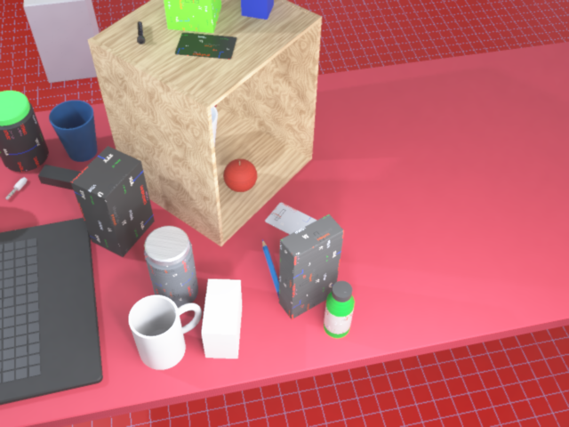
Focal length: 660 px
How far is the box at (114, 200) from where the picture was taken?
105.3 cm

Which of the jar at (172, 265) and the card at (288, 219) is at the greater distance from the camera?
the card

Is the spot at pixel (129, 238) less than 260 cm from the camera? Yes or no?
yes

distance camera the spot at pixel (292, 314)
106.6 cm

Estimate the true distance between the spot at pixel (213, 229) and the pencil at (271, 267).
11.9 cm

Camera distance of the pencil at (271, 267)?
113.3 cm

Which is farther from the spot the photo was taken from, the spot at pixel (90, 116) or the spot at pixel (327, 268)?
the spot at pixel (90, 116)

